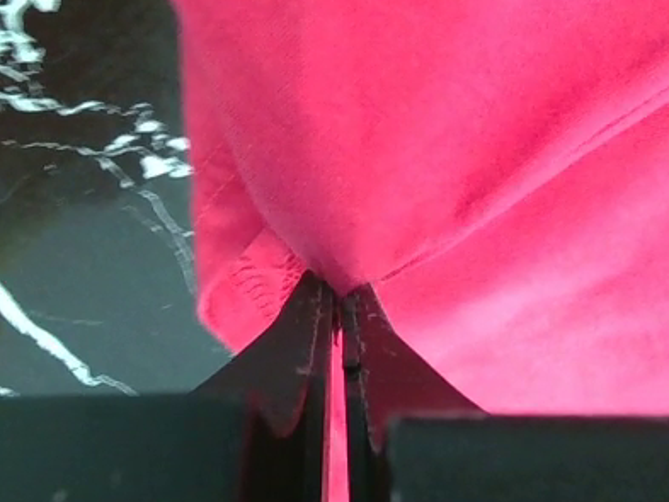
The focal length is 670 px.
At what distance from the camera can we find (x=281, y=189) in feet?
0.432

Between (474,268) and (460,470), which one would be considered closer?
(460,470)

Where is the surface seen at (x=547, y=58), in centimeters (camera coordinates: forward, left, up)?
(11.2, -3.7, 3.3)

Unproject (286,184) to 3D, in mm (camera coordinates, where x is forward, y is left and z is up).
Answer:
(131, 9, 13)

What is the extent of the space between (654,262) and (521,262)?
27mm

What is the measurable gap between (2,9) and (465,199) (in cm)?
10.5

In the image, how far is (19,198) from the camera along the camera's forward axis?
0.562 feet

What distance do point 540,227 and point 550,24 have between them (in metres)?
0.042

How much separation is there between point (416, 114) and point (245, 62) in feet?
0.108

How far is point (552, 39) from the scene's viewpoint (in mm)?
110

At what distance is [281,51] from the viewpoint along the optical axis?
0.391 feet

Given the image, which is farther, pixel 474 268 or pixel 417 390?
pixel 474 268

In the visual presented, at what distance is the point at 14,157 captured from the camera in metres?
0.163

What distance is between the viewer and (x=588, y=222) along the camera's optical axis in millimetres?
132

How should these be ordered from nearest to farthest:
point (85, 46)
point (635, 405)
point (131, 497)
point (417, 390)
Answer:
point (131, 497)
point (417, 390)
point (85, 46)
point (635, 405)

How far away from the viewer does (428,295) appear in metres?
0.149

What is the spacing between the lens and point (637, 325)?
0.147m

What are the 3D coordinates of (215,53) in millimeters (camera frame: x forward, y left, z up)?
(122, 22, 37)

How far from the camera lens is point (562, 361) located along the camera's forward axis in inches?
6.24

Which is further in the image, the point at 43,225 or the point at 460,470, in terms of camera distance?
the point at 43,225

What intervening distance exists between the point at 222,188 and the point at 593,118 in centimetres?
7.5

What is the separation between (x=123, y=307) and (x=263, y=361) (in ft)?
0.346

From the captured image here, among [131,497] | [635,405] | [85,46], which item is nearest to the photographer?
[131,497]
